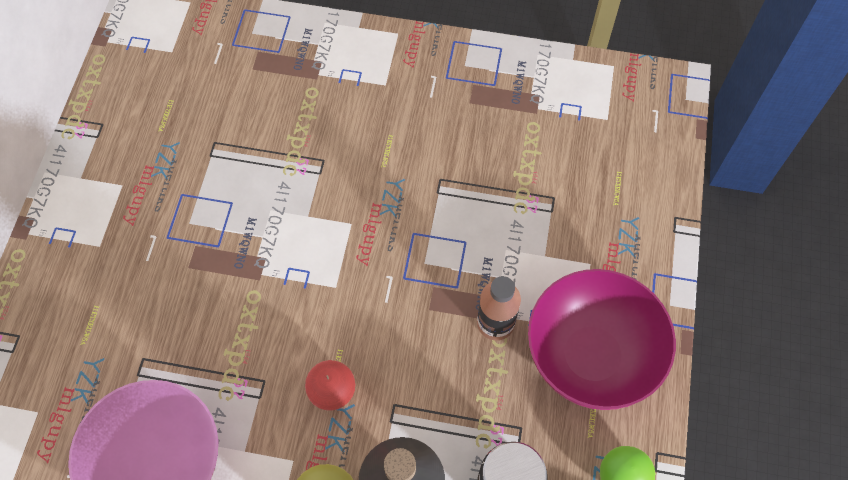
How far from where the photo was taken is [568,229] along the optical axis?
4.293 feet

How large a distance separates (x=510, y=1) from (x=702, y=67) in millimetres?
1282

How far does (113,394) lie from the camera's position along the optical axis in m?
1.139

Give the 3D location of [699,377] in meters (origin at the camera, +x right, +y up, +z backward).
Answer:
(0.645, -0.322, -2.153)

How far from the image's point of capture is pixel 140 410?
117.2 centimetres

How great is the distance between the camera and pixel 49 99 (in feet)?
4.429

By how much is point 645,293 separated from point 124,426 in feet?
2.266

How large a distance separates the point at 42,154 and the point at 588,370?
847 mm

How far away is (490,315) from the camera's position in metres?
1.162

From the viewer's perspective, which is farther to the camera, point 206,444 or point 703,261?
point 703,261

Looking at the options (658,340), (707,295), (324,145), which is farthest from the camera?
(707,295)

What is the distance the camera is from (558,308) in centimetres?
122.9

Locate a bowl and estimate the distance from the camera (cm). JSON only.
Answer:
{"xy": [601, 339], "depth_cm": 123.4}

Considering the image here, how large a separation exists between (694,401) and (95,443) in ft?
4.701

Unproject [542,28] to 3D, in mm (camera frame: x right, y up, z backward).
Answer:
(333, 595, -2587)

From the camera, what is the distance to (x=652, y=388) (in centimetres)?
114.9

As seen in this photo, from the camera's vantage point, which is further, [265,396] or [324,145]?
[324,145]

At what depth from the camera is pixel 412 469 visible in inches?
33.72
